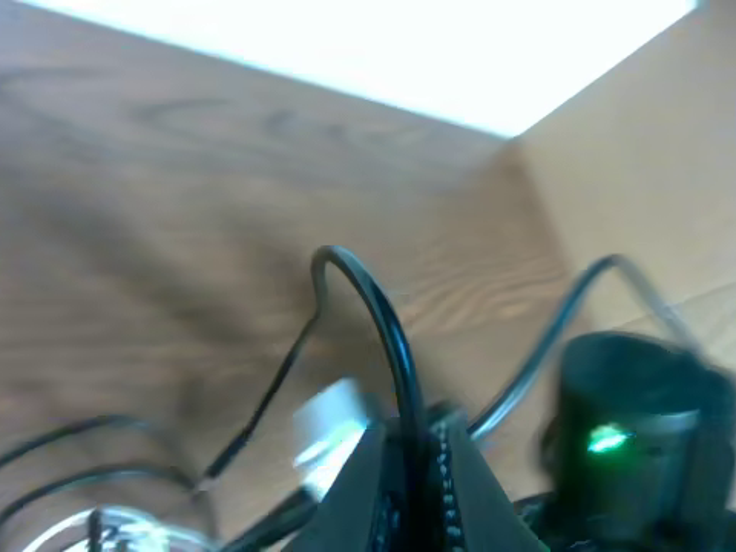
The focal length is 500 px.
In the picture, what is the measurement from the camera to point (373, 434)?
86 millimetres

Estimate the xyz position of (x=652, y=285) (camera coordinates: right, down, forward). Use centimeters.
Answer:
(46.4, 1.6, 76.8)

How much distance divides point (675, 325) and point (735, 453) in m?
0.693

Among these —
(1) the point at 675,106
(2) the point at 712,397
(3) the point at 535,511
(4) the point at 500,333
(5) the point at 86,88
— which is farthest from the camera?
(1) the point at 675,106

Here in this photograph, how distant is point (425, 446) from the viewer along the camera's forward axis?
0.286 feet

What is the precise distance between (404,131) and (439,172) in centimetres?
7.9

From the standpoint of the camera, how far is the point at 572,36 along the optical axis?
708 millimetres

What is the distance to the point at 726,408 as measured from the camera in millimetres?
159

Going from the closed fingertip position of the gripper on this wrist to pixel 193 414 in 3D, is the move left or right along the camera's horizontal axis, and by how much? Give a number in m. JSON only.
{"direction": "left", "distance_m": 0.139}

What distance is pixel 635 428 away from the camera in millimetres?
160

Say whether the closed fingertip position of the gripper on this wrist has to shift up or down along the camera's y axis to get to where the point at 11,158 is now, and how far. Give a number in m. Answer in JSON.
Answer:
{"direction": "up", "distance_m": 0.119}

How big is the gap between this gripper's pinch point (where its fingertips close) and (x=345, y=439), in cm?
7.4

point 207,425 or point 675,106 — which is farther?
point 675,106

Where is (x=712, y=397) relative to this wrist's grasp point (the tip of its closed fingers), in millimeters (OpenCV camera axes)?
(113, 10, 69)

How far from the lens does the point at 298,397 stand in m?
0.445

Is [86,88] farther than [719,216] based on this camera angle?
No

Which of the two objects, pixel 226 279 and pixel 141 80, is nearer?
pixel 226 279

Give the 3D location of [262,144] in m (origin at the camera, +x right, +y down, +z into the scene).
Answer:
(-0.110, -0.139, 0.542)

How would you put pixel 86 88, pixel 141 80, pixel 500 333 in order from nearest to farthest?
pixel 86 88 < pixel 141 80 < pixel 500 333

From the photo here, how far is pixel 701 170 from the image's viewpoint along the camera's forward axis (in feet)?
2.328

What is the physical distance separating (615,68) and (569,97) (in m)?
0.088

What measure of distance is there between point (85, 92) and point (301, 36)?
0.791 feet

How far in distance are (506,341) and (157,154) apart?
0.470 meters

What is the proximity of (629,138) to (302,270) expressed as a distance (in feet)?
2.007

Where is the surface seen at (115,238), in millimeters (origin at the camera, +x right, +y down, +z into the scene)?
(-195, -29, 408)

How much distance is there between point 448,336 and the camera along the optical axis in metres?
0.599

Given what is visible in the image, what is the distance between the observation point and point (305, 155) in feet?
1.893
